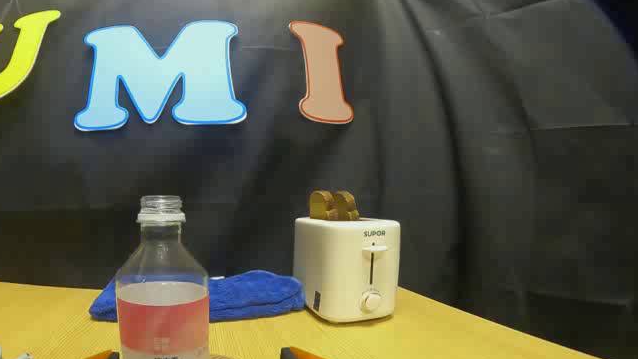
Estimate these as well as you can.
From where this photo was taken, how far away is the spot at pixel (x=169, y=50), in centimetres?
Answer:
It's 57.2cm away.
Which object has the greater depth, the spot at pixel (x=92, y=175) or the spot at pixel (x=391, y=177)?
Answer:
It would be the spot at pixel (x=391, y=177).
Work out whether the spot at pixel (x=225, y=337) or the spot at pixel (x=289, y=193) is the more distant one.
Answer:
That would be the spot at pixel (x=289, y=193).
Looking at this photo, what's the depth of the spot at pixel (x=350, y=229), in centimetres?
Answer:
The depth is 41.6cm.
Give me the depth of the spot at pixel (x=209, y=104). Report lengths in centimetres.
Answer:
Maybe 59.2cm.
